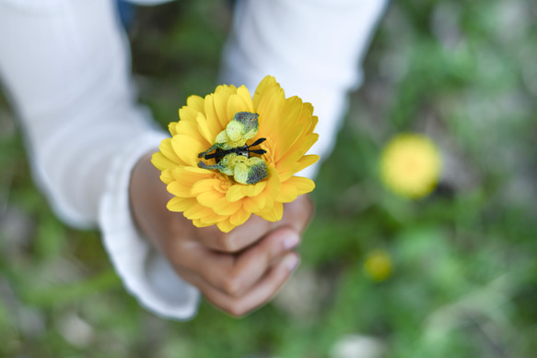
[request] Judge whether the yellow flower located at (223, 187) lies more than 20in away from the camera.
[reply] No
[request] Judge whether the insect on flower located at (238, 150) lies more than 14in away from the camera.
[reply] No
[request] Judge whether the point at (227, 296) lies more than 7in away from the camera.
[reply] Yes
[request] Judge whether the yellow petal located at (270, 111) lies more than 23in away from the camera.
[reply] No
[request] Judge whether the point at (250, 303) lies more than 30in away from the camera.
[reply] No
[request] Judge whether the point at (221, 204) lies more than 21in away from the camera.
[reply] No
